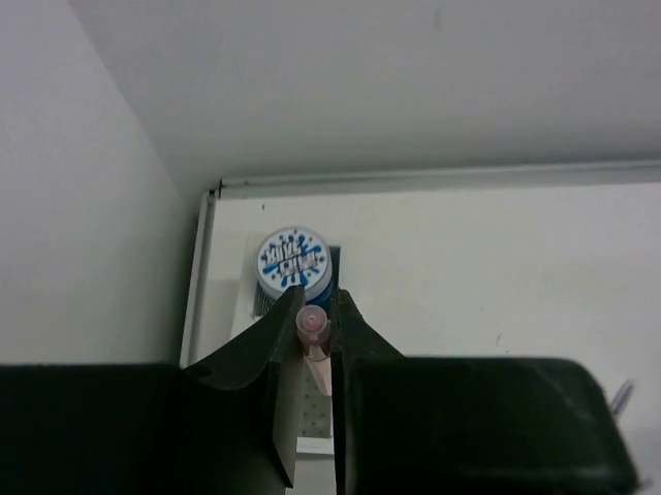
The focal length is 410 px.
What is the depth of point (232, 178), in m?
0.617
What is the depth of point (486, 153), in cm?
60.6
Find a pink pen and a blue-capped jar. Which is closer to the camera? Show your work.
Pink pen: pixel (312, 325), depth: about 11.2 cm
Blue-capped jar: pixel (294, 263), depth: about 33.5 cm
Comparison: 11.2 < 33.5
Answer: pink pen
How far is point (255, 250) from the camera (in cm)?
38.1
